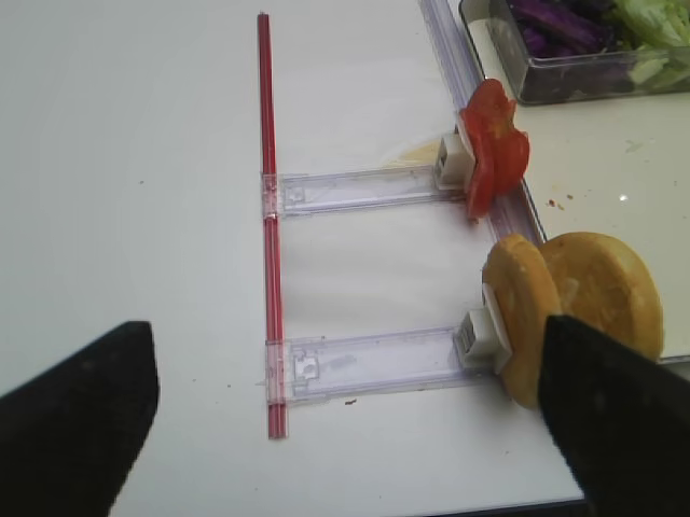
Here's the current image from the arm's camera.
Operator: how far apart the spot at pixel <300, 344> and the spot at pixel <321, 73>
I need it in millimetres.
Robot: About 256 mm
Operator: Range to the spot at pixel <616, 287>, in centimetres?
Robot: About 26.6 cm
